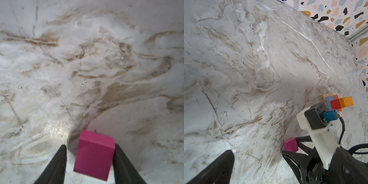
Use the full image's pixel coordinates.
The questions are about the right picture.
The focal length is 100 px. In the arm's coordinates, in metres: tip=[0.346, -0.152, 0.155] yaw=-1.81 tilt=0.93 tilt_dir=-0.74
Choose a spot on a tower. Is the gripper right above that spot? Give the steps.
Tower: pixel (337, 101)
Spot straight below the gripper: (245, 143)
Error right in the picture ≈ 0.262 m
Error up in the picture ≈ 0.107 m
Picture right, in the arm's axes = (cos(yaw), sin(yaw)) = (cos(-1.81), sin(-1.81)) = (-0.237, -0.972)
Picture up, in the arm's axes = (-sin(yaw), cos(yaw)) = (0.972, -0.237)
Move = error right × picture right + error up × picture up = 0.262 × (-0.237, -0.972) + 0.107 × (0.972, -0.237) = (0.042, -0.280) m
Goal = tip + move = (0.346, -0.152) + (0.042, -0.280) = (0.388, -0.432) m
Distance to move = √(0.042² + (-0.280)²) = 0.283 m
Lined up (within 0.02 m)? 0.283 ≥ 0.02, so no
